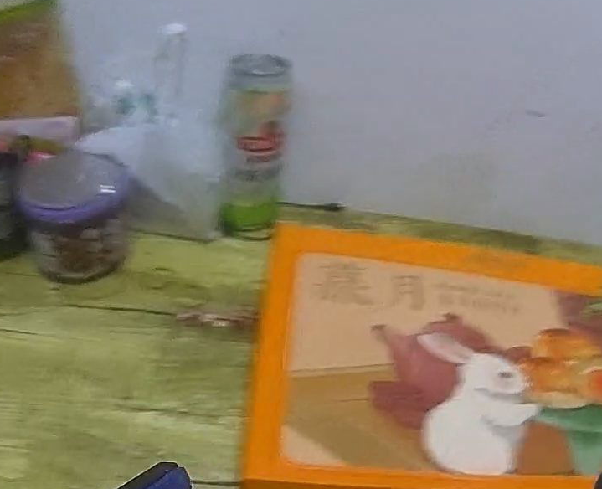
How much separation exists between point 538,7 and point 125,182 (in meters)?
0.410

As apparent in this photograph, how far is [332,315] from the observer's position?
0.454 metres

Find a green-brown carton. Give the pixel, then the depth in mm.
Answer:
(7, 58), 585 mm

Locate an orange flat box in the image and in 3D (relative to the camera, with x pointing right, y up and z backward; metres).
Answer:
(492,376), at (0.134, -0.092, -0.421)

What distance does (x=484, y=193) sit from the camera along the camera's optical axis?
65.8 cm

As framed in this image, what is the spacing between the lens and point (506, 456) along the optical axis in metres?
0.363

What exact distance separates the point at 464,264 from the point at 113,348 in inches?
11.87

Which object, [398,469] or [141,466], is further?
[141,466]

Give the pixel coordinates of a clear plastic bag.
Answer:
(166,150)

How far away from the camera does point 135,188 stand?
1.874 feet

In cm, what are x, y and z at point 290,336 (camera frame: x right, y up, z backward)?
(-0.7, -6.3, -43.4)

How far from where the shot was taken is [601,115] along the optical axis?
591 mm

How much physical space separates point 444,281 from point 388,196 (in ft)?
0.621

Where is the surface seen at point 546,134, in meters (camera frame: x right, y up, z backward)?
(0.249, 0.119, -0.610)

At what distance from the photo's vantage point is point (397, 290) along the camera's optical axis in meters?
0.484

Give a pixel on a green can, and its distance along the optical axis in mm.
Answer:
[255, 141], 570 mm

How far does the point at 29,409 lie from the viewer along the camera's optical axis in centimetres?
42.9

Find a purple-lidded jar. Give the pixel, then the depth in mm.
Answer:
[78, 217], 506 mm

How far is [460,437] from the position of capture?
37.4cm

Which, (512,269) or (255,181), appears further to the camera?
(255,181)

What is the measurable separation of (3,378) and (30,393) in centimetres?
3.0

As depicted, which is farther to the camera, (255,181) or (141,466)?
(255,181)
